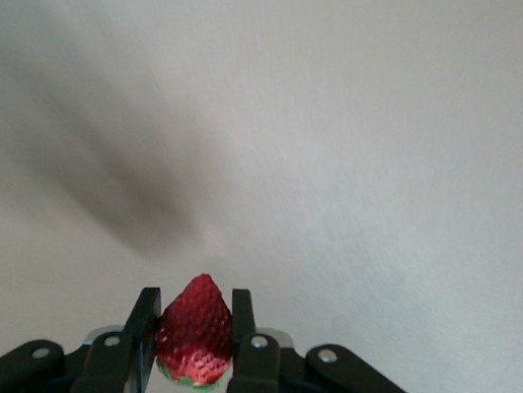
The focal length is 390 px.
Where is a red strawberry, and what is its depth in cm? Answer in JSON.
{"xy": [195, 325], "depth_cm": 13.7}
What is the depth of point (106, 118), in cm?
19.0
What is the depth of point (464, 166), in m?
0.208
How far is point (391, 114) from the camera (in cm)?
19.8
